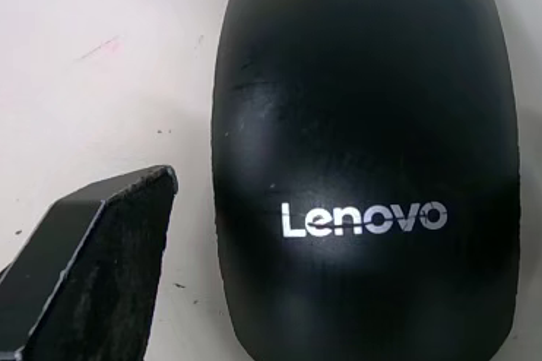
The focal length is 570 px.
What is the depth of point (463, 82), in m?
0.101
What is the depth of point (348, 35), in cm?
10.5
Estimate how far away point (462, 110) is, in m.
0.098
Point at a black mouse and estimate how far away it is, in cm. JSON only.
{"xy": [364, 138], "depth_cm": 9.5}
